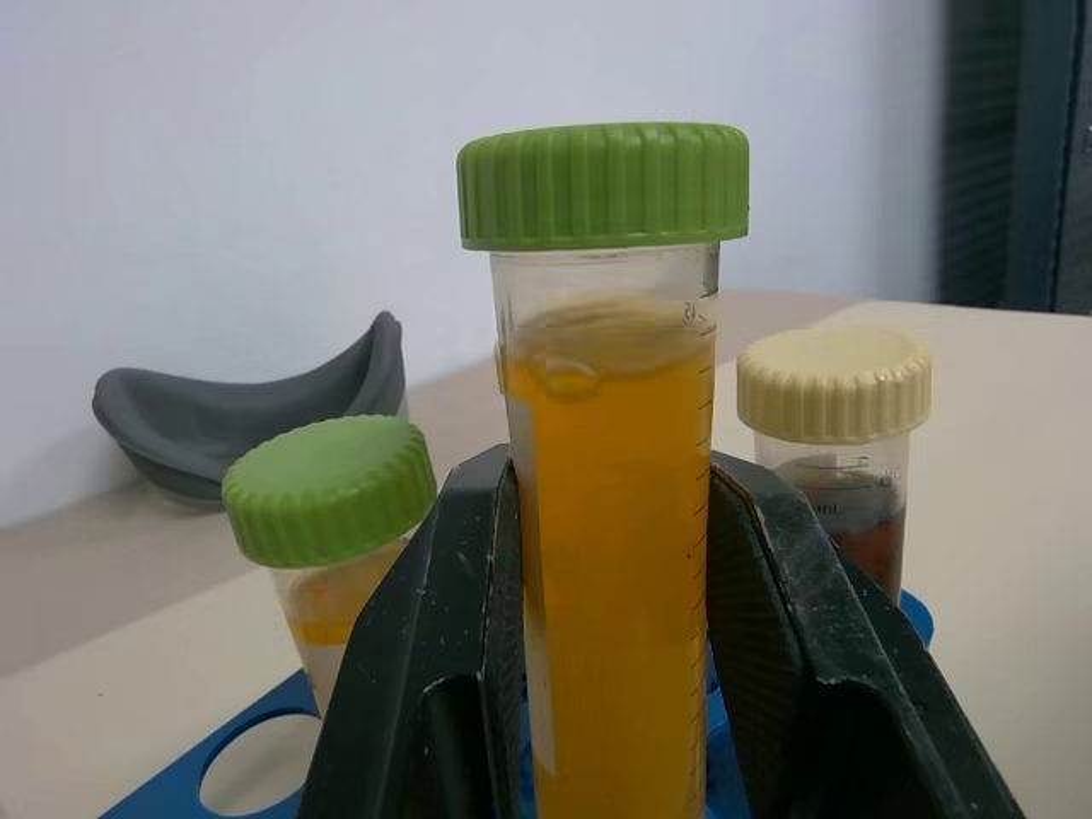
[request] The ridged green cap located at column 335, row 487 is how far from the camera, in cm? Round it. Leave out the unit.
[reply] 11
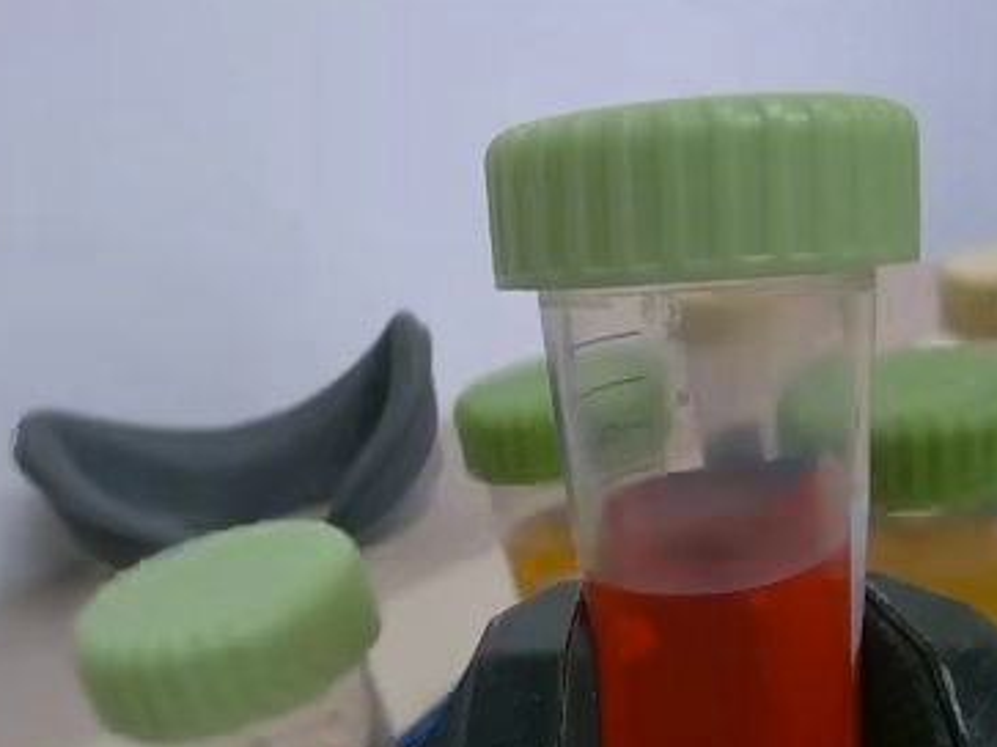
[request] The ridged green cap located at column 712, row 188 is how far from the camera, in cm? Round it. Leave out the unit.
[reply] 7
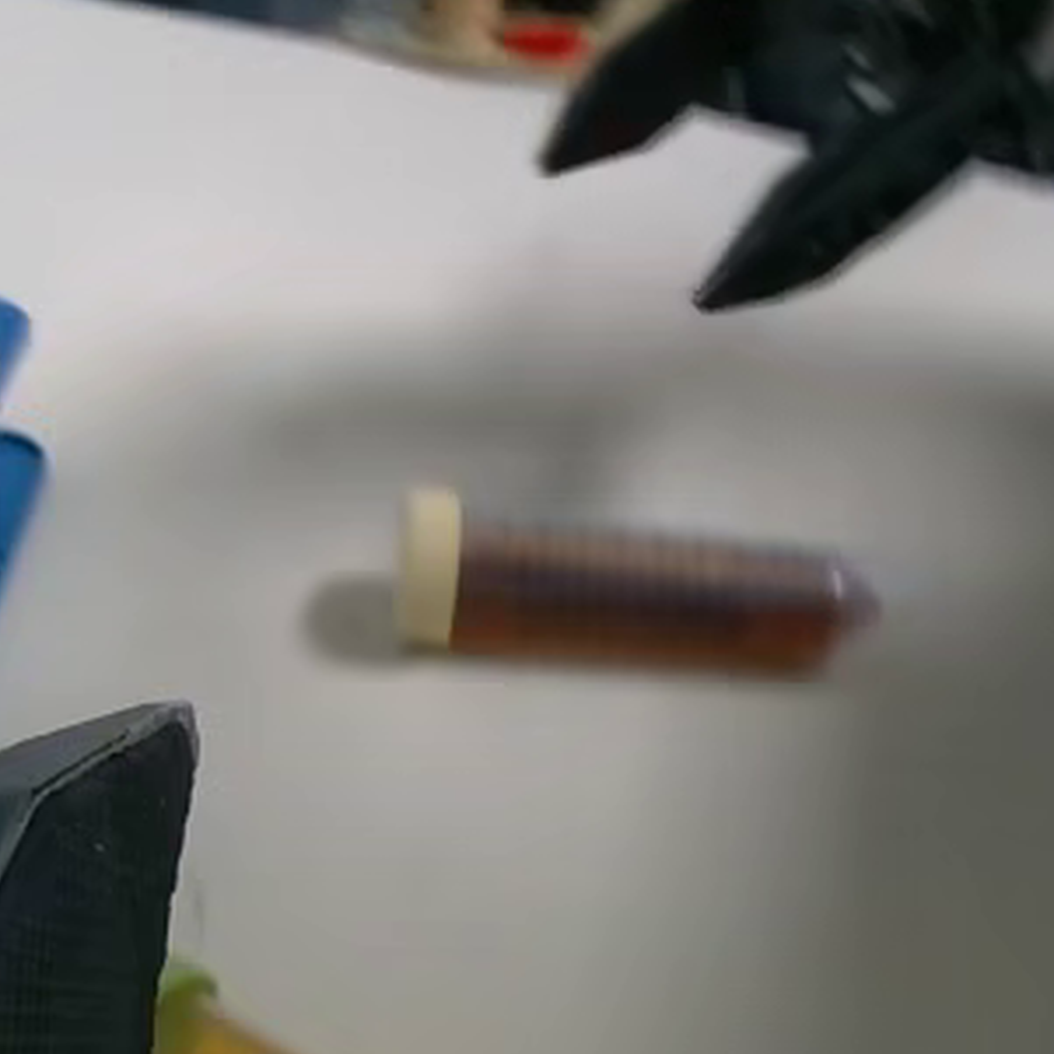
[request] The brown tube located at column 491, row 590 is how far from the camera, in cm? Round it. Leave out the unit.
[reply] 30
